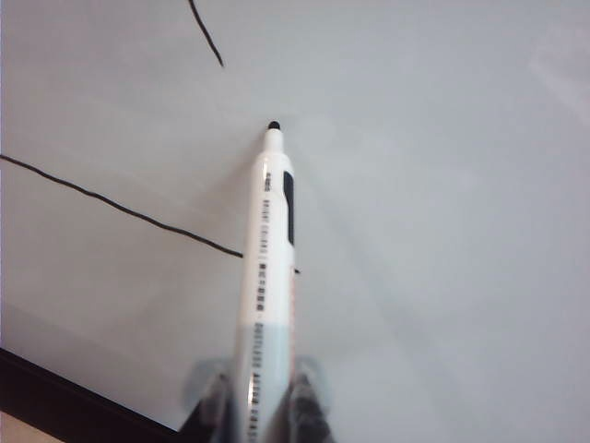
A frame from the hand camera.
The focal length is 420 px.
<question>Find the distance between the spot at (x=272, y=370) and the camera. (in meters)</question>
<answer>0.086 meters</answer>
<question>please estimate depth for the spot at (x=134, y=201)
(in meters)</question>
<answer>0.211 meters</answer>
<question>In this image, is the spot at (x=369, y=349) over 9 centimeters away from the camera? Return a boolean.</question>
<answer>true</answer>
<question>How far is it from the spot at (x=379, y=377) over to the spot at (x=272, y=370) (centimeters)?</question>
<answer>13.8 centimeters</answer>
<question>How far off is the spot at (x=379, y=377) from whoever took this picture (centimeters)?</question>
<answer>20.8 centimeters</answer>
